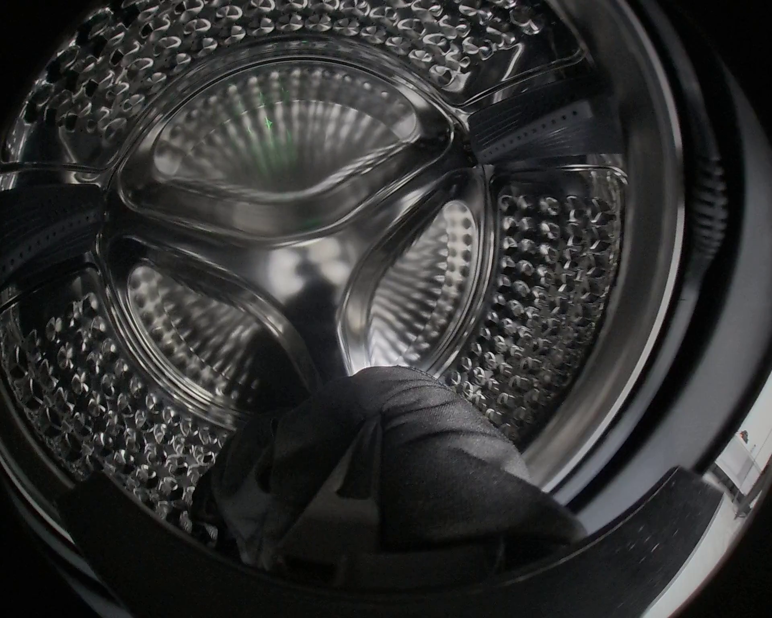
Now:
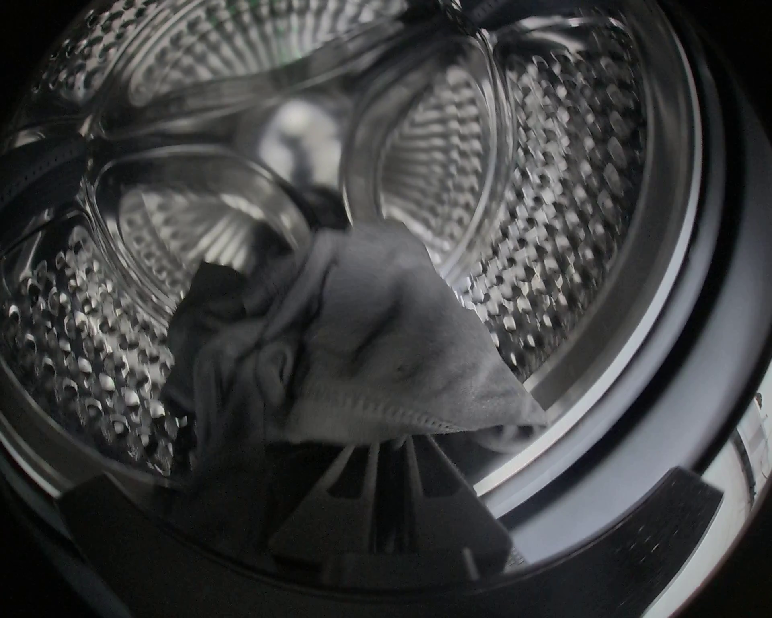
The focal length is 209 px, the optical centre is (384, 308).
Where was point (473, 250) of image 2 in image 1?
[445, 358]
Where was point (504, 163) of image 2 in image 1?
[480, 285]
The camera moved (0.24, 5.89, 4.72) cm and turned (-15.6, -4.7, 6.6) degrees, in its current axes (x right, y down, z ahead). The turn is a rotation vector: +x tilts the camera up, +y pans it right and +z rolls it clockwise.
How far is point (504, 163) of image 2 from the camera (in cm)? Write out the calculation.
Same point in image 1: (480, 285)
Lens distortion: too large to triangulate
Estimated depth ≈ 20.8 cm
